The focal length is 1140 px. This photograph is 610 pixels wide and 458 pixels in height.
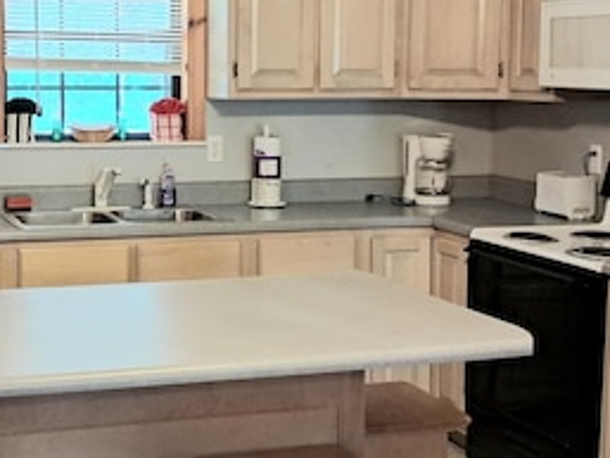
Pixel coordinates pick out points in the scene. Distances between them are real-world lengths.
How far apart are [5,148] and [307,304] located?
6.68 ft

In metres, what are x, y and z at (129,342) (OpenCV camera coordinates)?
(-0.37, 0.24, 2.37)

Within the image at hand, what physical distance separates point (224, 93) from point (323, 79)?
1.32 feet

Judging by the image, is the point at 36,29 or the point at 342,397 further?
the point at 36,29

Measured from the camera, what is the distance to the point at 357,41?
4.59m

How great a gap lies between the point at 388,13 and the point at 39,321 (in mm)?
2501

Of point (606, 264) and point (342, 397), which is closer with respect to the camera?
point (342, 397)

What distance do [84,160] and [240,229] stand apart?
2.56 feet

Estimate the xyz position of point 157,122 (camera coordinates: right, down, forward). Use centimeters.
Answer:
(-61, -44, 469)

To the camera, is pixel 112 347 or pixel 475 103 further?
pixel 475 103

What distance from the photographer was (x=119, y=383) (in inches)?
84.0

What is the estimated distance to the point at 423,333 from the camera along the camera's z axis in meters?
2.54

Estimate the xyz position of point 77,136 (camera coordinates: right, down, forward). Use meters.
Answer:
(-0.92, -0.37, 4.55)

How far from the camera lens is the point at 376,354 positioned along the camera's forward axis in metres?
2.37

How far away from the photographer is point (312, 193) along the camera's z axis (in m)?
4.94

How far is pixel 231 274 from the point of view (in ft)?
13.9

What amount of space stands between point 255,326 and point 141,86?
2371 millimetres

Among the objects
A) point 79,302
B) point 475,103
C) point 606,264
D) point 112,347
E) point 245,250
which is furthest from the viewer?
point 475,103

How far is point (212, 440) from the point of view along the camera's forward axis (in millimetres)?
2462

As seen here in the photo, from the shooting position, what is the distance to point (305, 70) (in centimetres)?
455

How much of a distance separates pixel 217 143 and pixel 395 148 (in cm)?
82

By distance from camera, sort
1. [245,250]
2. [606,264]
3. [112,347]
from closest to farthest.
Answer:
[112,347] → [606,264] → [245,250]

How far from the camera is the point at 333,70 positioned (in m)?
4.58
